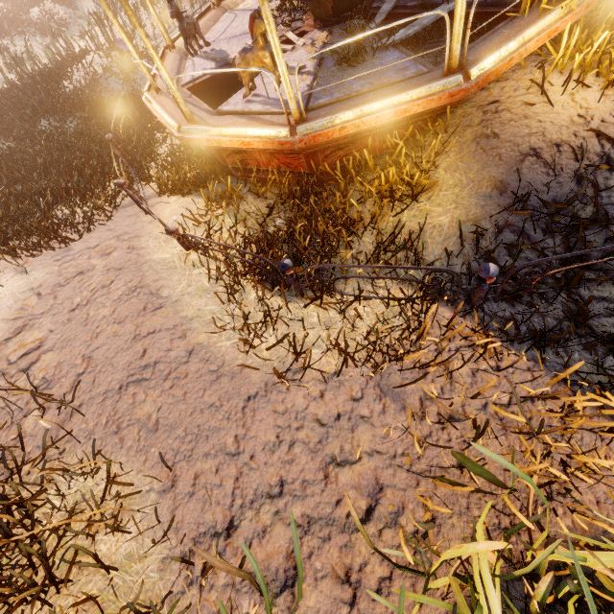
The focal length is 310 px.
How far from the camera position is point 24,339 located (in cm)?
400

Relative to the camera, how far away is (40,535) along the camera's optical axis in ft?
8.19

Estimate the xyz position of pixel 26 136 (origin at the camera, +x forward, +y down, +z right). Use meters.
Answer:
(8.76, -4.86, -8.01)

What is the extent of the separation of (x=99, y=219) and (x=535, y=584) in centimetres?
784

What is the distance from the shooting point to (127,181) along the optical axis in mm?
5828

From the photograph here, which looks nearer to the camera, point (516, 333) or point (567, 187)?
point (516, 333)

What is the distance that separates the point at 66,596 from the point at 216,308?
2776 millimetres

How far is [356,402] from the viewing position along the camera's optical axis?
294 centimetres

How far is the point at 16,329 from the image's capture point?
413cm

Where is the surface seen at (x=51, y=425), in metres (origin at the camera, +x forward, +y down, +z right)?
(3.16, 1.22, -2.63)

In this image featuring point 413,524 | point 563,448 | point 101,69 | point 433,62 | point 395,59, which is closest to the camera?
point 413,524

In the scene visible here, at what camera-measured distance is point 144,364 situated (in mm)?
3352

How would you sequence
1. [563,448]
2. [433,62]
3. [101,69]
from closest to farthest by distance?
[563,448], [433,62], [101,69]

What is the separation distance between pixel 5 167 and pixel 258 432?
9719mm

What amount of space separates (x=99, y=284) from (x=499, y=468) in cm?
517

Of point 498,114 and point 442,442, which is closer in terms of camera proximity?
point 442,442

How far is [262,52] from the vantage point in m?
4.05

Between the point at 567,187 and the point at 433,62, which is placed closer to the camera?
the point at 567,187

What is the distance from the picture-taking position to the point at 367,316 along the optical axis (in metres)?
3.61

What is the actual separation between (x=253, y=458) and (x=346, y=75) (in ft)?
16.7

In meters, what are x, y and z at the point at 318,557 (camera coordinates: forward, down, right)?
(2.32, 1.89, 0.09)

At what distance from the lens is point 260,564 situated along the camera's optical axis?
91.5 inches

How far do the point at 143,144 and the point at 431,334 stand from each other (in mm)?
8337
